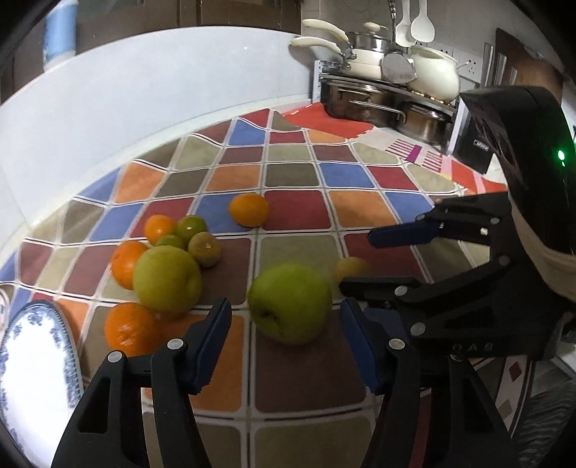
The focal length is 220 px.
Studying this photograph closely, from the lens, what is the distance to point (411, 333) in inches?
3.12

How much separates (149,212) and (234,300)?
171 millimetres

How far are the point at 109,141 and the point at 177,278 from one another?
28.8cm

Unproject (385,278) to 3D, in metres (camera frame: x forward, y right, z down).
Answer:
(0.120, 0.058, 0.020)

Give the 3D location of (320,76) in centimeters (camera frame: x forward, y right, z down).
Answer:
(47.0, 9.4, -45.8)

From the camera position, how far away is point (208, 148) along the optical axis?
1.118ft

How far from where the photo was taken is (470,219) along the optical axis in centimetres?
10.9

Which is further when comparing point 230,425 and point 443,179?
point 443,179

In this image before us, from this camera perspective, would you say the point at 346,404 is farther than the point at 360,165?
No

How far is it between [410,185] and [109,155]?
46.1cm

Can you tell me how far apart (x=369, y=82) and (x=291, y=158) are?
1.150ft

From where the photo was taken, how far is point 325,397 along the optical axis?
10.8cm

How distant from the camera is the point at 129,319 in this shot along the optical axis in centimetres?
10.5

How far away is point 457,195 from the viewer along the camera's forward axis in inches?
10.40

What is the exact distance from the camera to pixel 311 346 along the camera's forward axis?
5.20 inches

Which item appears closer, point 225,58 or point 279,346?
point 279,346

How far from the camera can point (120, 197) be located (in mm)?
254

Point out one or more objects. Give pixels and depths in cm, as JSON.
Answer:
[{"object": "checked tablecloth", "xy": [295, 212], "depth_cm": 22.7}, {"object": "large green apple", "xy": [291, 303], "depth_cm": 10.8}]
